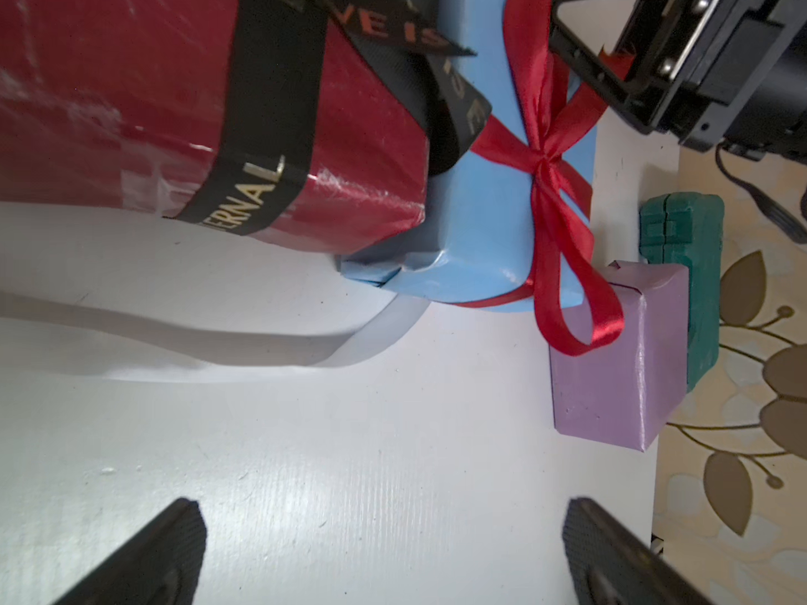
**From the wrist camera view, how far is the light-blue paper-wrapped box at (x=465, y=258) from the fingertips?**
9.6 cm

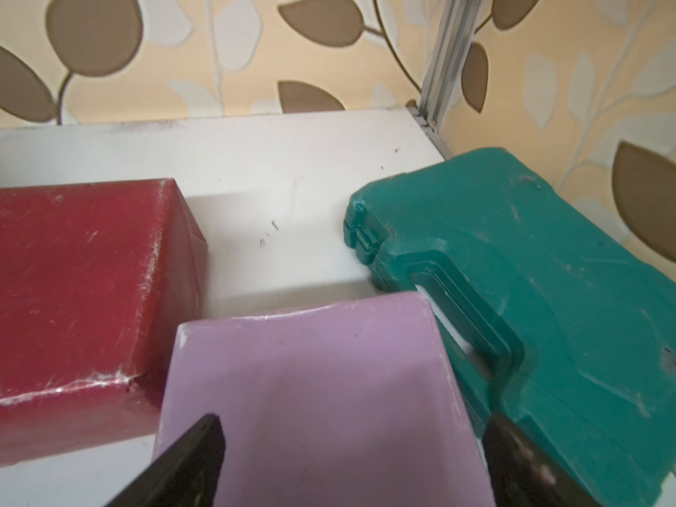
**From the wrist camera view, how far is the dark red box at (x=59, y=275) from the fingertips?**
17.5 cm

